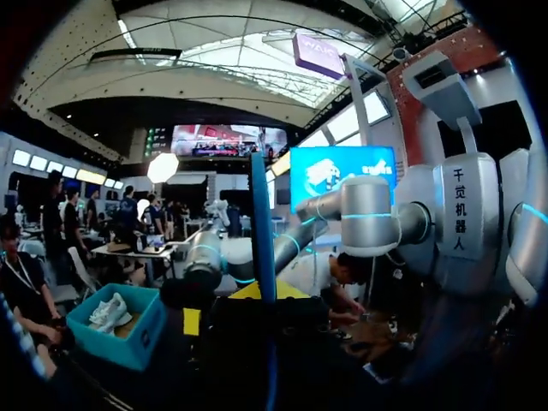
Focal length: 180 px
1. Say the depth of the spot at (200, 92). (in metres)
Approximately 4.27 m
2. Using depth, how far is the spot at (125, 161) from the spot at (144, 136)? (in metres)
Approximately 1.19 m
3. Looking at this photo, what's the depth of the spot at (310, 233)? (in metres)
Approximately 0.54 m
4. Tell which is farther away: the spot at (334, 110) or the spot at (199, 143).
The spot at (199, 143)
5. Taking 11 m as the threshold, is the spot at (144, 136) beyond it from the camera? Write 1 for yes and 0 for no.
0
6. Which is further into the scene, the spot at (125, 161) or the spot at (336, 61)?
The spot at (125, 161)
